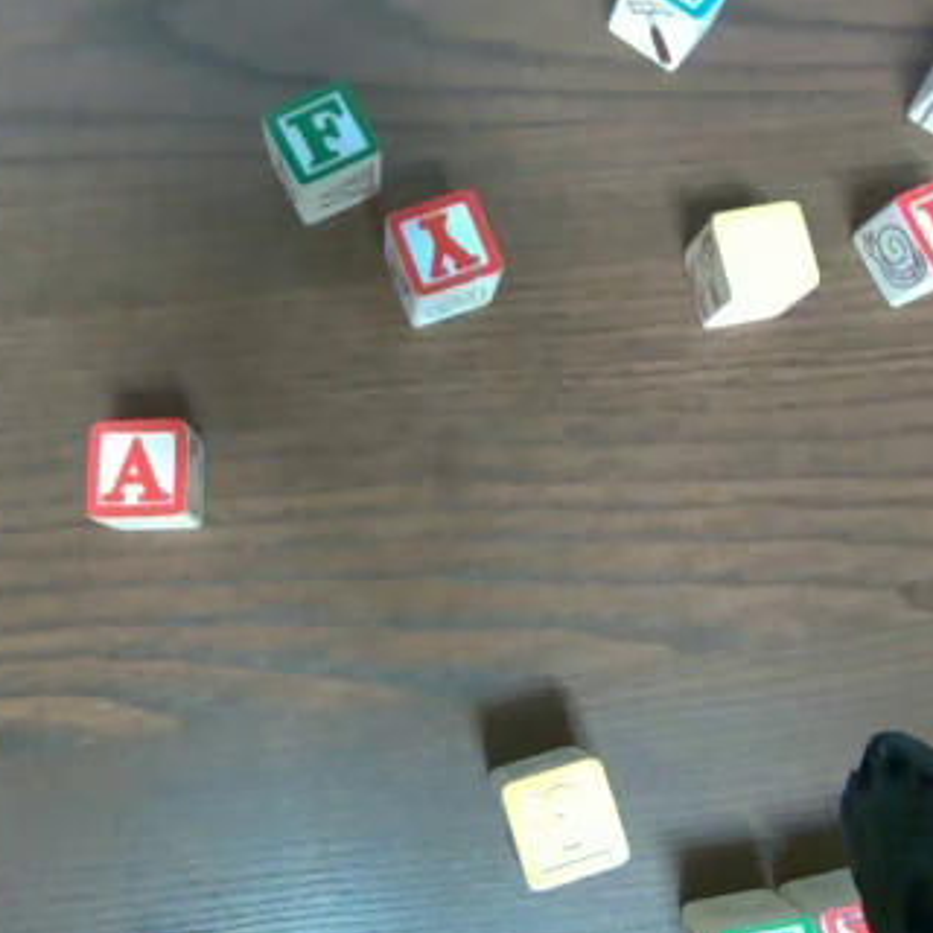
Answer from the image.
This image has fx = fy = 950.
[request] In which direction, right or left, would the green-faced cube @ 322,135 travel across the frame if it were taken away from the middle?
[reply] left
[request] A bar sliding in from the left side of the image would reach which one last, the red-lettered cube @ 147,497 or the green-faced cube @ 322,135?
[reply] the green-faced cube
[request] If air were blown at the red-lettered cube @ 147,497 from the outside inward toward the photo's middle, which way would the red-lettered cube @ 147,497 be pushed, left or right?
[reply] right
